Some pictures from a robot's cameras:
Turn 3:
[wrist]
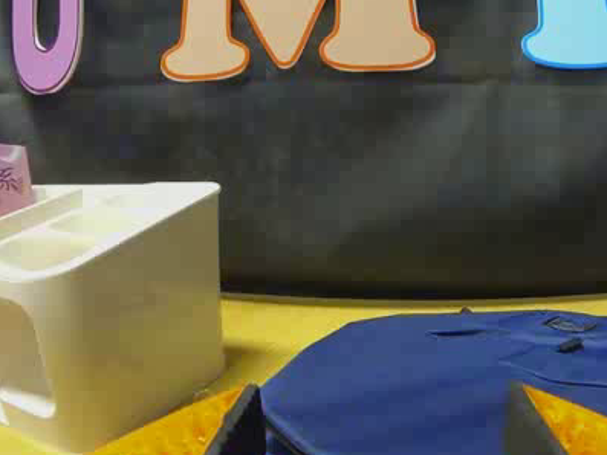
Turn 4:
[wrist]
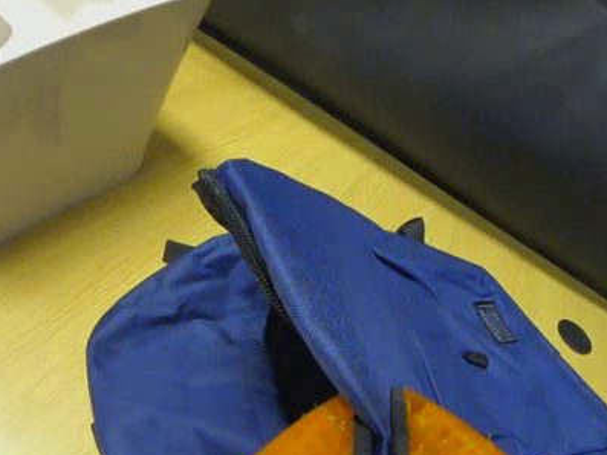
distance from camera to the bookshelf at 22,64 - 8.2 inches
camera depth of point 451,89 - 19.8 inches
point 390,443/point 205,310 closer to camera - point 390,443
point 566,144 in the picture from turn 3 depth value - 21.9 inches
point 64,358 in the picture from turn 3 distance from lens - 10.0 inches
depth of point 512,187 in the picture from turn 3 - 23.3 inches
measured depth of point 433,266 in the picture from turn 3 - 25.7 inches
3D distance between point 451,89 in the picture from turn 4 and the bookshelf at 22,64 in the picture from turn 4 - 17.2 inches
